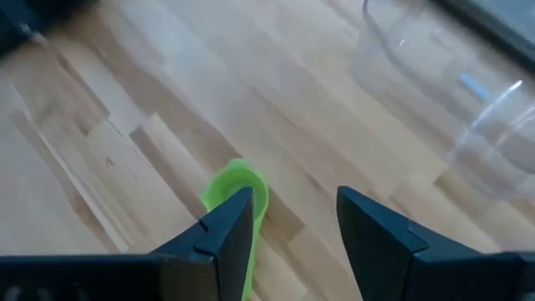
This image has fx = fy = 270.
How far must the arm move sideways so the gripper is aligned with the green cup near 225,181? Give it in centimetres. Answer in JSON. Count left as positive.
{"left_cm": 6.4}

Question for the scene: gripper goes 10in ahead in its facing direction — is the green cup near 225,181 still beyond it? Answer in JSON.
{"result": false}

